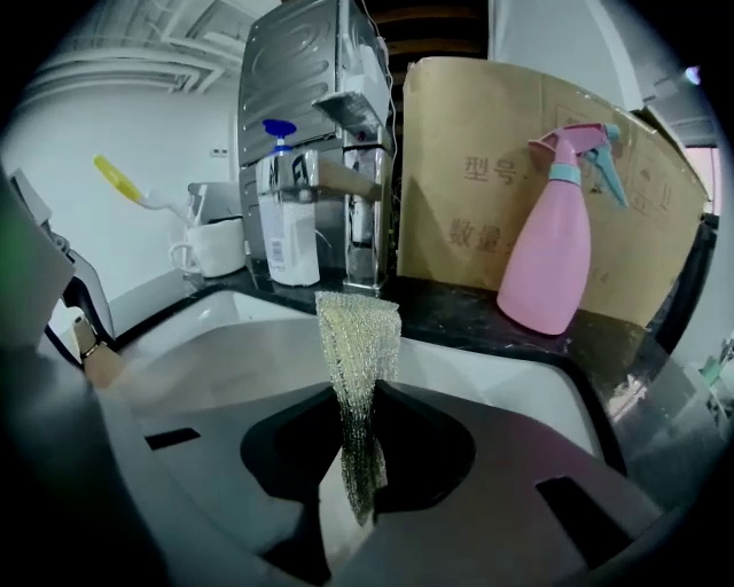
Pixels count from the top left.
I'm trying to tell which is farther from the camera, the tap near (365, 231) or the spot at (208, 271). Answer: the spot at (208, 271)
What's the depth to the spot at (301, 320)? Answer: 7 in
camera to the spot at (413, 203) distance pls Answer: 8 in
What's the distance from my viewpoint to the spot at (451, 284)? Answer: 8 in
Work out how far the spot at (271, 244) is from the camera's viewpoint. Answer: 8 in
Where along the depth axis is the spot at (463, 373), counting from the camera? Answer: 5 in
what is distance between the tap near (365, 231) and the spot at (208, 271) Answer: 11 in
